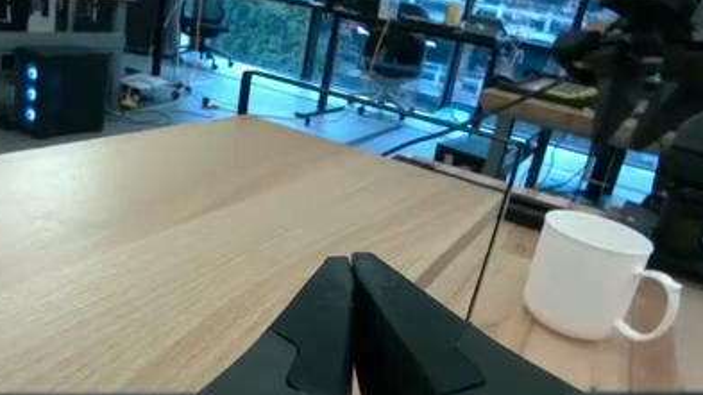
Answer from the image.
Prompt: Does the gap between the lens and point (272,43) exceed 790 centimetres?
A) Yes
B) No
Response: B

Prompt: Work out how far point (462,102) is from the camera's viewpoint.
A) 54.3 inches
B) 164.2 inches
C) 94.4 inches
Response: B

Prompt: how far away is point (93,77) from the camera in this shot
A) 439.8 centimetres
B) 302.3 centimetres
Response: B

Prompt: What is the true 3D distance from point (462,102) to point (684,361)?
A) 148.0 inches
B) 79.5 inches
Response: A

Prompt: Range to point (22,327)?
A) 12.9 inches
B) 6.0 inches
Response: B

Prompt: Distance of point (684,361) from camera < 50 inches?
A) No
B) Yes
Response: B

